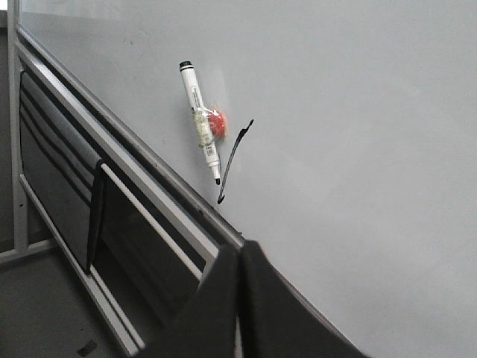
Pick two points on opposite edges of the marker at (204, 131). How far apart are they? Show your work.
True size ≈ 13.5 cm
Endpoints: (184, 61), (219, 184)
Size in pixels = √((219 - 184)² + (184 - 61)²) = 128 px
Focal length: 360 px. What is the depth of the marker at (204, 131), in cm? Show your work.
Depth = focal length · true size / size in pixels = 360 · 13.5 / 128 = 38.0 cm
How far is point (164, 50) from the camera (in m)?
0.443
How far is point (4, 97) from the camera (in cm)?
90.3
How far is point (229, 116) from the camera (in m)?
0.387
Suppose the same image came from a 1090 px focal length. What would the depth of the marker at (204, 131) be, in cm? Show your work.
Depth = focal length · true size / size in pixels = 1090 · 13.5 / 128 = 115.0 cm
